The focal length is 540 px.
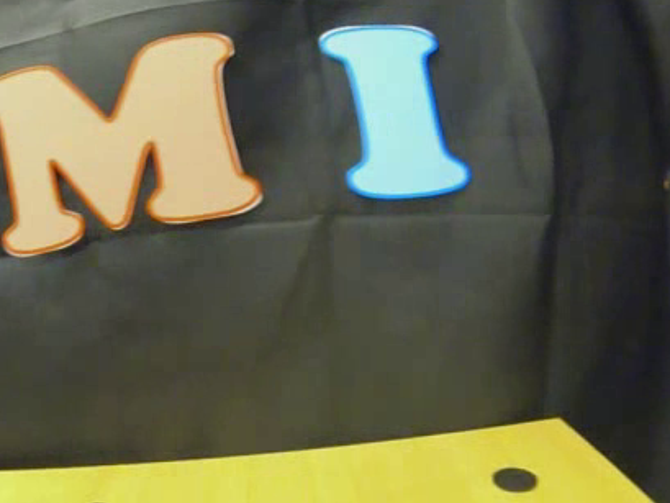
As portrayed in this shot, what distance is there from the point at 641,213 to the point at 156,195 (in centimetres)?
72.8

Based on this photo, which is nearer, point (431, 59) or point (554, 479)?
point (554, 479)

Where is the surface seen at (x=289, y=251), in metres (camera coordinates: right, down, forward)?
(-0.058, -0.001, 0.708)

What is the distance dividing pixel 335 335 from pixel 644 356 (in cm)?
52.9

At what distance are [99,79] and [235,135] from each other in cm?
20.8

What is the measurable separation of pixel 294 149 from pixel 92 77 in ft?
0.968

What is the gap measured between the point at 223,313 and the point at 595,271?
555 millimetres

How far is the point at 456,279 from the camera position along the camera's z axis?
737mm

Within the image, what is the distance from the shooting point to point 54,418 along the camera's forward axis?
2.171 feet

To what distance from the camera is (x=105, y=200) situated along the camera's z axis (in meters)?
0.678

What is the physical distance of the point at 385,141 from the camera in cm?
72.9

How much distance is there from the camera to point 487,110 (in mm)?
752

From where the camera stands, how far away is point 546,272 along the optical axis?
758mm

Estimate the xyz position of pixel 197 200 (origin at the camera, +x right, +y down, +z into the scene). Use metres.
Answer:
(-0.172, -0.081, 0.695)

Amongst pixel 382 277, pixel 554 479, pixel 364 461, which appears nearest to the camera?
pixel 554 479

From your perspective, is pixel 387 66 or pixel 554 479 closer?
pixel 554 479

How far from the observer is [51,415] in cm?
66.1

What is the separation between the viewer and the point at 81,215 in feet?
2.210

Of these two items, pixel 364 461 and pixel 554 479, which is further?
pixel 364 461

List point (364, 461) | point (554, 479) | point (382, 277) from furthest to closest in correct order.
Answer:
1. point (382, 277)
2. point (364, 461)
3. point (554, 479)

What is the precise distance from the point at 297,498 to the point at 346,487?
2.35 inches

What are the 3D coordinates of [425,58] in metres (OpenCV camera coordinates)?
(0.140, -0.328, 0.742)

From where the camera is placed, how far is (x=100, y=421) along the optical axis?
2.203 feet
